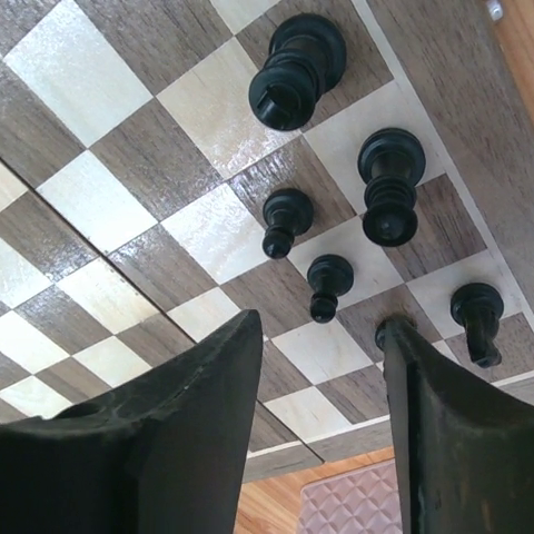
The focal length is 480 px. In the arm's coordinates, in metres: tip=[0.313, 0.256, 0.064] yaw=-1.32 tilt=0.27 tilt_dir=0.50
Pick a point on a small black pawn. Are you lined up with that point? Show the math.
Small black pawn: pixel (329, 275)
Spot straight below the gripper: (322, 315)
Gap right in the image: about 0.001 m
Gap up in the image: about 0.008 m
Image right, in the arm's axes = (cos(yaw), sin(yaw)) = (cos(-1.32), sin(-1.32)) = (0.248, -0.969)
Image up, in the arm's axes = (-sin(yaw), cos(yaw)) = (0.969, 0.248)
Move = gap right * image right + gap up * image up = 0.001 * (0.248, -0.969) + 0.008 * (0.969, 0.248) = (0.008, 0.001) m
Goal = tip + move = (0.313, 0.256) + (0.008, 0.001) = (0.321, 0.257) m
Length of the move = sqrt(0.008^2 + 0.001^2) = 0.008 m
Lined up (within 0.02 m)? 0.008 < 0.02, so yes
